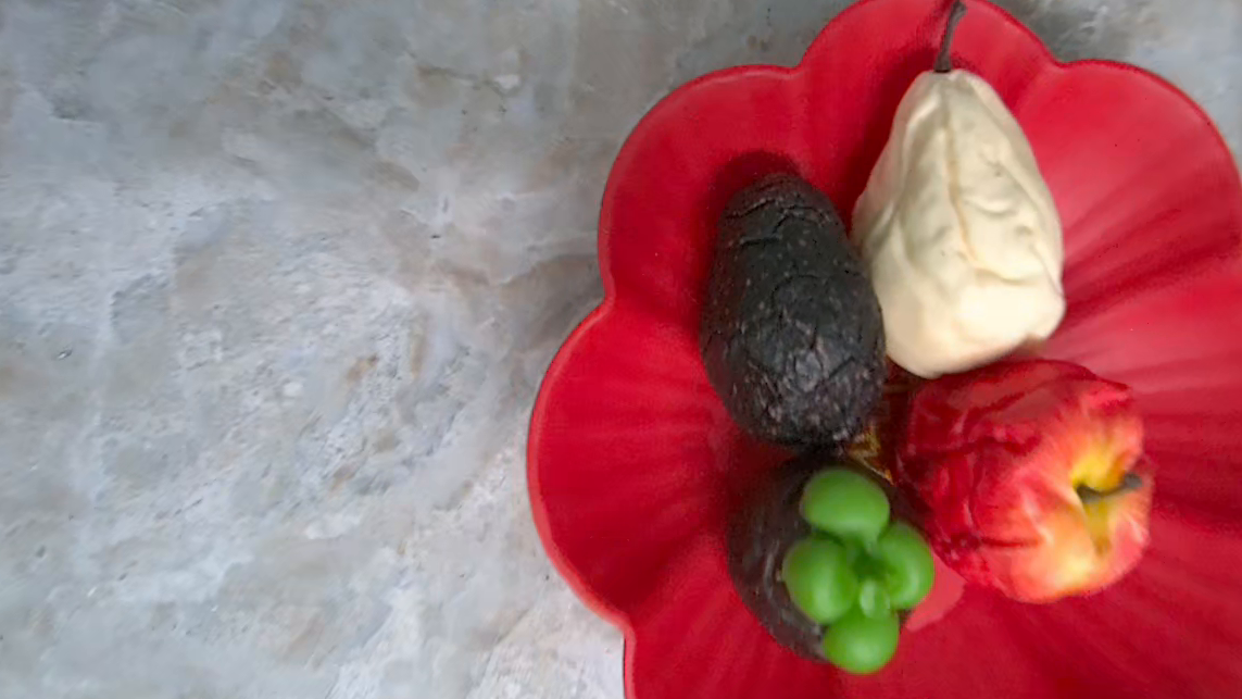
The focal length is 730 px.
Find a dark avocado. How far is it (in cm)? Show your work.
Location: (790, 319)
Opposite edges: (703, 311), (880, 311)
Apparent size = 880 - 703 = 177 px
True size ≈ 5.3 cm
Depth = focal length * true size / apparent size = 730 * 5.3 / 177 = 21.9 cm
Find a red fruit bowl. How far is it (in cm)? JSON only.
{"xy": [1116, 690], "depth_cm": 24.1}
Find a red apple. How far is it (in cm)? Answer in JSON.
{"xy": [1023, 464], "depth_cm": 20.1}
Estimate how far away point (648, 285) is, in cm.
22.4
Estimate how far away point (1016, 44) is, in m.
0.23
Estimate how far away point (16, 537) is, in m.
0.23
